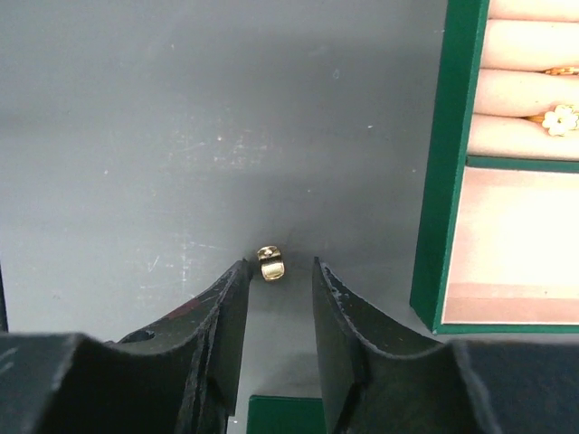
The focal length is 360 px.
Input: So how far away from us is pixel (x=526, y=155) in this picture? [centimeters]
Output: 12.4 cm from the camera.
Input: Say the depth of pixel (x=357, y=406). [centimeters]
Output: 6.3 cm from the camera.
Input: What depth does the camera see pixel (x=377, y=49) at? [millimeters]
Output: 132 mm from the camera.
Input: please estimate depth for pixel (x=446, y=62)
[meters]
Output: Looks like 0.129 m.
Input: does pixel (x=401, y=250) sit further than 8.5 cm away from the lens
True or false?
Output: true
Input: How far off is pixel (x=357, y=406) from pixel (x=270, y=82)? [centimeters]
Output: Around 11.3 cm, point to point.
